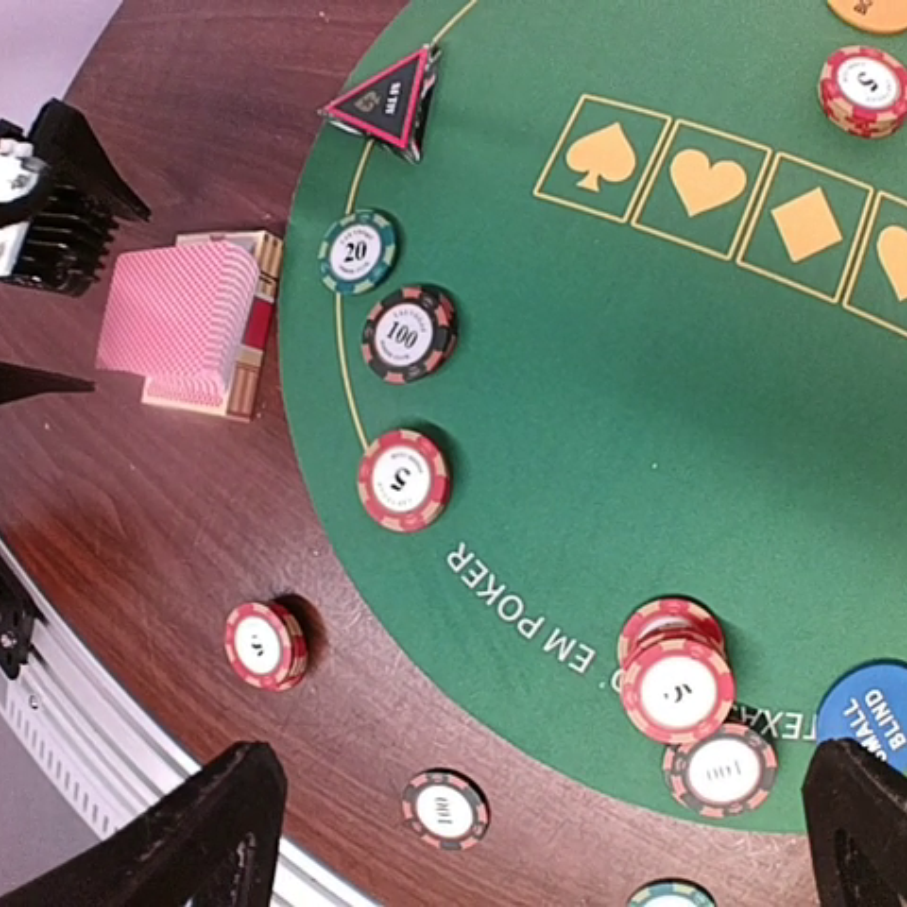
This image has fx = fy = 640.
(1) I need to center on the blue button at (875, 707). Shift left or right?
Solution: right
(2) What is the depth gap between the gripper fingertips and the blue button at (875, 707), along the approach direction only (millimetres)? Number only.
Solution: 86
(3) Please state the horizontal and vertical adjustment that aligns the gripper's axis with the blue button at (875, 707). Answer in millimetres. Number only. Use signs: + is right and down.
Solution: [126, 84]
